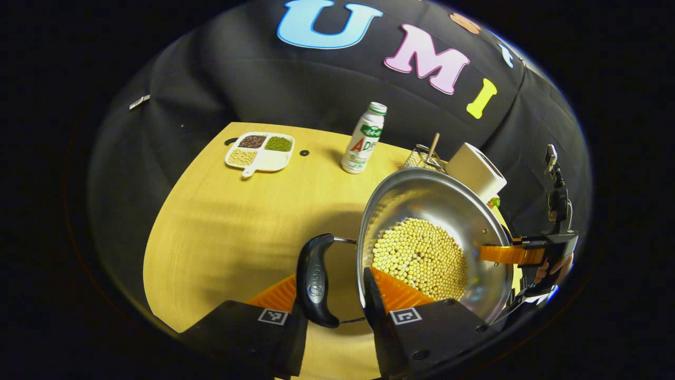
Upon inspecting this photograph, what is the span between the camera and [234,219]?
25.8 cm

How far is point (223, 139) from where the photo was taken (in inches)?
15.57

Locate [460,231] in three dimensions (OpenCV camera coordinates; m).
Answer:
(0.226, 0.079, 0.241)

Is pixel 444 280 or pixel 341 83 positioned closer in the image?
pixel 444 280

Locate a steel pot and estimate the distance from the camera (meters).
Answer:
(437, 211), 0.245 meters

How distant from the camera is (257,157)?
35.9 cm

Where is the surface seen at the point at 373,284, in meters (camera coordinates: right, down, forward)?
(0.026, 0.074, 0.103)

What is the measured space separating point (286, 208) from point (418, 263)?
25.0 centimetres

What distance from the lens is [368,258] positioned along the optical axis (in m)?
0.182

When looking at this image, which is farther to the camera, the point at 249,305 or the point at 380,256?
the point at 380,256

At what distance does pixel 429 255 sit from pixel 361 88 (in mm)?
574

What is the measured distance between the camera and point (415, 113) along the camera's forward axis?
0.562m

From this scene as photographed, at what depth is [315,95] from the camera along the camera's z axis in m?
0.471

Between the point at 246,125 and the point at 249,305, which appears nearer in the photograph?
the point at 249,305

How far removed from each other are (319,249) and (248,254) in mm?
181

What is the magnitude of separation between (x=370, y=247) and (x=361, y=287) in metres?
0.098

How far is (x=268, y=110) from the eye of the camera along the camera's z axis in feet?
1.563

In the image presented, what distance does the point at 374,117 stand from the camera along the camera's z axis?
0.320m
